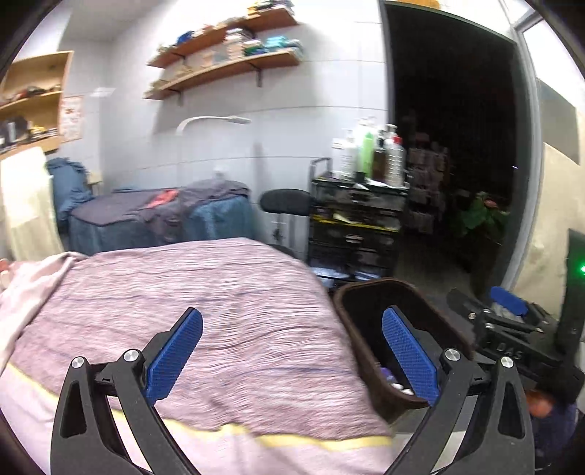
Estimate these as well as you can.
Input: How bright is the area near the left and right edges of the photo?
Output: Very bright, partly overexposed
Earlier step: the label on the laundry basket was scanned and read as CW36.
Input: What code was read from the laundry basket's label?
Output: CW36
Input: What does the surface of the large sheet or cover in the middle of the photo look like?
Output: Wrinkled, with creases all over
Input: How far away does the spot at (352, 277) sit from the point where this was shot in inches?
Output: 33.1 inches
Input: Of the two, the black stool seen at (289, 203) and the spot at (215, 163), which one is farther back?
Output: the spot at (215, 163)
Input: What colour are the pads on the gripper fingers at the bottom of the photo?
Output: Blue
